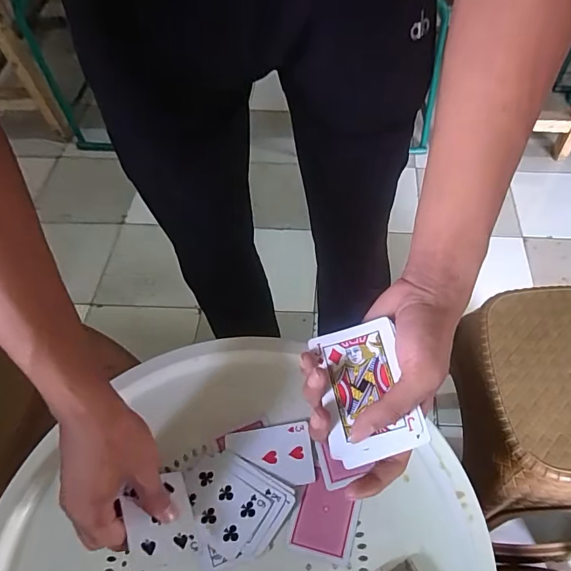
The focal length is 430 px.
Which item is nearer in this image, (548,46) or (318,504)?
(548,46)

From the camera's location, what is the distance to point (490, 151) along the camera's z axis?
0.945ft

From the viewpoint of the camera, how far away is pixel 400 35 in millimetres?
434

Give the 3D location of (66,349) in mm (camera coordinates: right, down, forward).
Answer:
(-153, 49, 317)

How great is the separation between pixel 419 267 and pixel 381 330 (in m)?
0.054

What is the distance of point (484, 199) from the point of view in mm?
294

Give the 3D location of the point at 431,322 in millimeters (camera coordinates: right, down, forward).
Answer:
(98, 26, 275)

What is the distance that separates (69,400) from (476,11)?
371mm

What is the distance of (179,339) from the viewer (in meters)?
1.113

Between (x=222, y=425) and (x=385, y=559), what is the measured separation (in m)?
0.221

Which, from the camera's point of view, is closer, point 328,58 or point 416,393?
point 416,393

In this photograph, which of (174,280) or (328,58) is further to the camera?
(174,280)

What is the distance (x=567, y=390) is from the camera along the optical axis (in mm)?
468

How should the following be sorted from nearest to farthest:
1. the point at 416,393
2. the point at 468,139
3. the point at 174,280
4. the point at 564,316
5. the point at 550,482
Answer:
the point at 416,393, the point at 468,139, the point at 550,482, the point at 564,316, the point at 174,280

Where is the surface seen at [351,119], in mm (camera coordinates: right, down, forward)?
(73, -167, 475)

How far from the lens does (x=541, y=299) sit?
55.5 cm

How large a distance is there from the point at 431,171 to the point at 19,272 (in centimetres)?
29.2

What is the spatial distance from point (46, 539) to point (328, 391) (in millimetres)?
317

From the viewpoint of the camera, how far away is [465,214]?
0.295 m

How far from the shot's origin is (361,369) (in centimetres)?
29.5

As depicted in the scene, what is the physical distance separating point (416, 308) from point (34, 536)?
0.407 metres

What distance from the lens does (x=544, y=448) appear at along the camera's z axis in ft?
1.398

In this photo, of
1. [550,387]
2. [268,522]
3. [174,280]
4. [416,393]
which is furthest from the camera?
[174,280]
